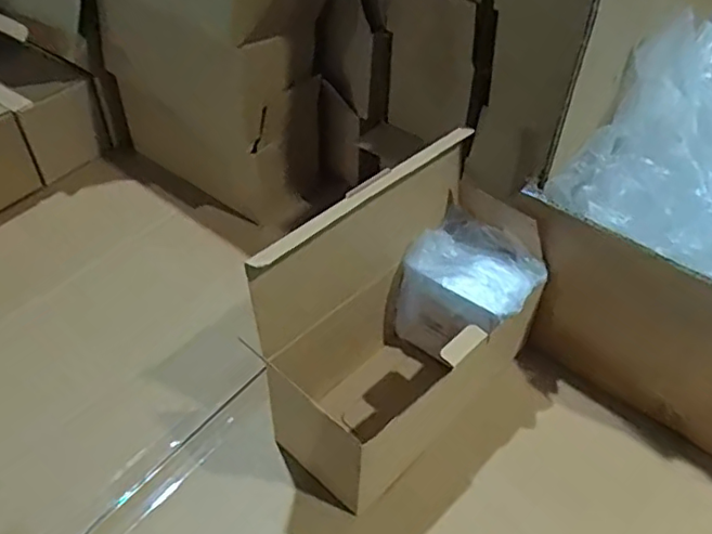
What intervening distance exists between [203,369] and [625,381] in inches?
13.36

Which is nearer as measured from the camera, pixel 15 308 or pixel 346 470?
pixel 346 470

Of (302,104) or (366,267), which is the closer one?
(366,267)

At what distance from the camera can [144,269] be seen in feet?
2.115

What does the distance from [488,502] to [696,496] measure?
153mm

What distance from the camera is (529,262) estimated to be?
1.581 feet

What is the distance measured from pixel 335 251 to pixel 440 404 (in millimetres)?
159

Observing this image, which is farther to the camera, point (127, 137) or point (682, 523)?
point (127, 137)

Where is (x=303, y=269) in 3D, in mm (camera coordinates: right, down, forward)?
(-35, 1, 418)

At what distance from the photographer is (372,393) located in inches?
20.45

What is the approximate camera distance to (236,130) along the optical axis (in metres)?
0.604

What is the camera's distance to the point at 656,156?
0.441 metres

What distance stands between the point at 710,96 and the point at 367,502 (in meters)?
0.383

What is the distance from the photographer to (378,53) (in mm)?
587

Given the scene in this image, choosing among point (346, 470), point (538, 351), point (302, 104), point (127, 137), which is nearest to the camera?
point (346, 470)

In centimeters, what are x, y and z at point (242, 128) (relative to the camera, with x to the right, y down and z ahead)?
(-10.9, -13.3, 59.7)

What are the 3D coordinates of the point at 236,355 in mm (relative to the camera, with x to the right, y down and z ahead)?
(-101, 75, 530)

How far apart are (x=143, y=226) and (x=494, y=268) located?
0.373 meters

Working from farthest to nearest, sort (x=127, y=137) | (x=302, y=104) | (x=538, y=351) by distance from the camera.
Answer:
1. (x=127, y=137)
2. (x=302, y=104)
3. (x=538, y=351)

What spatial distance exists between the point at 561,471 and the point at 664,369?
0.108 meters

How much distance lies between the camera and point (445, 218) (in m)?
0.516

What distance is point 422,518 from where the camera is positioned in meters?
0.450

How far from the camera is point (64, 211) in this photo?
649 millimetres
